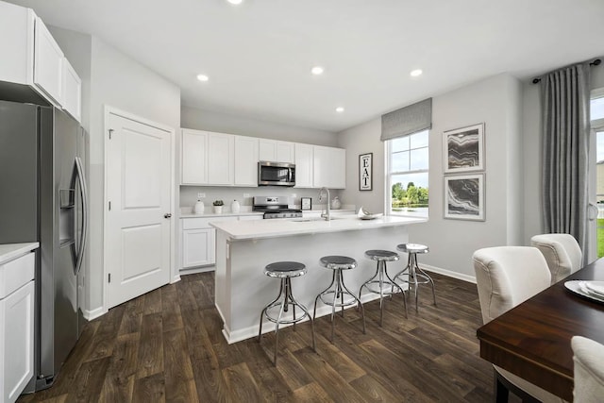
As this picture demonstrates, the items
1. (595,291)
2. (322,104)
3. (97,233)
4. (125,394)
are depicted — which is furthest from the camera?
(322,104)

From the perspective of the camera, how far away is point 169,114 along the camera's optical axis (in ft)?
11.2

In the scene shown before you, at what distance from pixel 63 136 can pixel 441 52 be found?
3.51 m

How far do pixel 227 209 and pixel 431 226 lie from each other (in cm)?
361

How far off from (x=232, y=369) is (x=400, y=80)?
147 inches

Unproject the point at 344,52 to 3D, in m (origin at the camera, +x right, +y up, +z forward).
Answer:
(0.47, 1.64, 2.72)

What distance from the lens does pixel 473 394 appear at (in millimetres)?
1496

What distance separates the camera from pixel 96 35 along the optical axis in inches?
97.5

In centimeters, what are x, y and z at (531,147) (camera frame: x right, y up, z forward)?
(306, 72, 330)

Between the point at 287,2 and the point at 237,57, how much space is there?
3.30 feet

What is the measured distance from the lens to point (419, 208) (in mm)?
4262

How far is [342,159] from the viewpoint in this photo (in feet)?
18.9

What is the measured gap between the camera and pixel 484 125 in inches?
130

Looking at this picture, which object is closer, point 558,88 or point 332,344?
point 332,344

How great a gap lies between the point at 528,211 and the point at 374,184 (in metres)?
2.37

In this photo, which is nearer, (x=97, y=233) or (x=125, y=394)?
(x=125, y=394)

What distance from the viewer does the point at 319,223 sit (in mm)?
2518

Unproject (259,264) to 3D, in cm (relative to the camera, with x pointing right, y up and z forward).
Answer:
(-38, -56, 221)

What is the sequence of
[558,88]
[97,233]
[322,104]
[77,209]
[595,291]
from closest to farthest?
[595,291] → [77,209] → [97,233] → [558,88] → [322,104]

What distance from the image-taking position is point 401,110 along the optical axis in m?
4.37

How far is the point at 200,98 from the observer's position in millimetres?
3998

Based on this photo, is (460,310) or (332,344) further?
(460,310)

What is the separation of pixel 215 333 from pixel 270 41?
2.84 meters
